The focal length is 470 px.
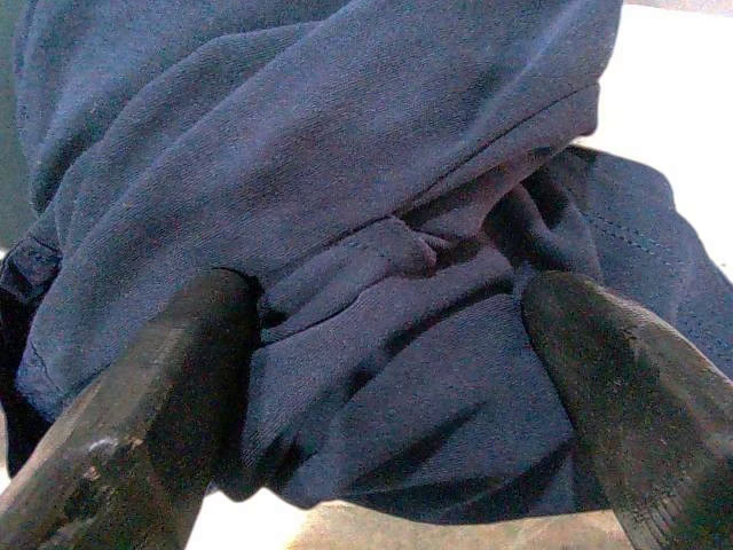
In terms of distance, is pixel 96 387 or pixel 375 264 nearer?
pixel 96 387

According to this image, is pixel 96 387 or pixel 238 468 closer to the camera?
pixel 96 387

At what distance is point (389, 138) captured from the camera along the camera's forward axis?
90 millimetres

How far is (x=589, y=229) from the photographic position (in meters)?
0.114

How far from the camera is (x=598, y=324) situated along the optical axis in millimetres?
77

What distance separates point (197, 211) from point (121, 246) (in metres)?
0.018

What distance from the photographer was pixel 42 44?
12.4 cm

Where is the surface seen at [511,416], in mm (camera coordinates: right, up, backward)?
(27, -27, -89)

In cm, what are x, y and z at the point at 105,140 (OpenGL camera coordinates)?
(-5.8, 3.0, -10.2)

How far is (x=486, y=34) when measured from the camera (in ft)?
0.294

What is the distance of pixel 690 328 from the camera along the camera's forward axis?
0.373 ft

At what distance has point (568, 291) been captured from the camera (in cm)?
8.8

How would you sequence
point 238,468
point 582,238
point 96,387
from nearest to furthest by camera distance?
point 96,387 < point 238,468 < point 582,238

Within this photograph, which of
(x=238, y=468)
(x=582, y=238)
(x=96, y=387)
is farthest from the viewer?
(x=582, y=238)

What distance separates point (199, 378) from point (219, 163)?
1.70 inches

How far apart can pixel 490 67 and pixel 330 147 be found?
3.5cm

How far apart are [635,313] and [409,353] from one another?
39 millimetres

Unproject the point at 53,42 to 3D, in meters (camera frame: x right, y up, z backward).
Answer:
(-0.084, 0.062, -0.123)

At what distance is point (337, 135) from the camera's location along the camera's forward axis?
0.089 m

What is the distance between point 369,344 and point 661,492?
48 millimetres

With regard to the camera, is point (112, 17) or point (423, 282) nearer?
point (423, 282)

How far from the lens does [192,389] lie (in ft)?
0.225

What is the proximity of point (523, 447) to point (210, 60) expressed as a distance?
102 mm
